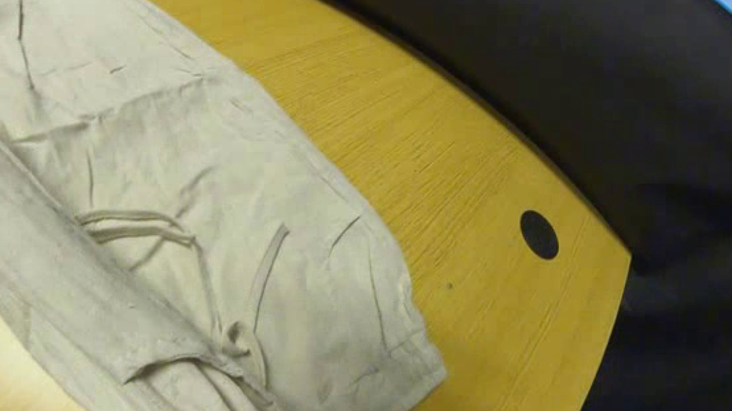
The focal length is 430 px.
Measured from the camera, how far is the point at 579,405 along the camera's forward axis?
30.6 centimetres

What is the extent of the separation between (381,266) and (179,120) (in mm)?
192

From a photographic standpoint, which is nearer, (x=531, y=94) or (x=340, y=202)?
(x=340, y=202)

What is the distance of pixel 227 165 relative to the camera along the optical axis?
0.28m

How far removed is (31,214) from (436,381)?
0.28 m

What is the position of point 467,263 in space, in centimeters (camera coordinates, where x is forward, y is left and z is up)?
(32.8, -8.1, -4.9)

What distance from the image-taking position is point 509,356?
29.9cm

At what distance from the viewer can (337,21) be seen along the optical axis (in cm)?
45.9

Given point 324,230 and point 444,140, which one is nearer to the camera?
point 324,230

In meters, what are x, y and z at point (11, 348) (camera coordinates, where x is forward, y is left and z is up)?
(0.160, 0.196, -0.081)

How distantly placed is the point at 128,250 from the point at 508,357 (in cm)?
28.6

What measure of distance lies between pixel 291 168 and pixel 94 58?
209 millimetres

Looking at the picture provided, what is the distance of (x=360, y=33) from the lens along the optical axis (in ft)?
1.51

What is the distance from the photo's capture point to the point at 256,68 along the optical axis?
1.176 feet

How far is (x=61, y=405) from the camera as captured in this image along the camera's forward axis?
0.515 ft

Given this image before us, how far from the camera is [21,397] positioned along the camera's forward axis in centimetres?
14.9

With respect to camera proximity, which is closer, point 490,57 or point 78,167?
point 78,167

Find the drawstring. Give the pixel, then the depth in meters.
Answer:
(168, 226), 0.243 meters
